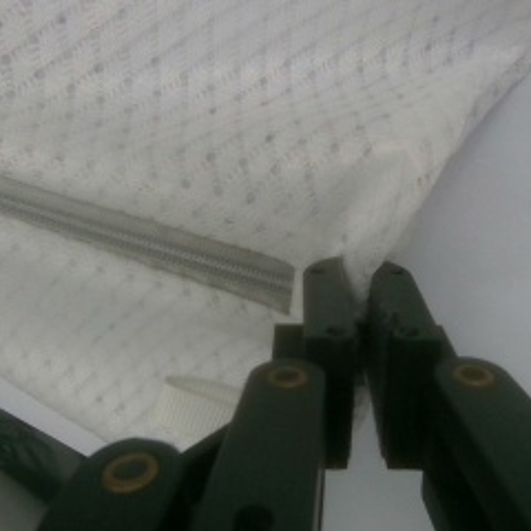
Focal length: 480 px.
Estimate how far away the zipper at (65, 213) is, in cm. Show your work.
Real span ≈ 1.1 cm
Opposite edges: (59, 233), (71, 197)
Span in pixels = sqrt((71 - 59)^2 + (233 - 197)^2) = 38 px
Distance from the camera = focal length * real span / span in pixels = 480 * 1.1 / 38 = 13.9 cm
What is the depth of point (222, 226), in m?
0.122
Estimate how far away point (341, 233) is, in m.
0.109
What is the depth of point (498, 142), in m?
0.140
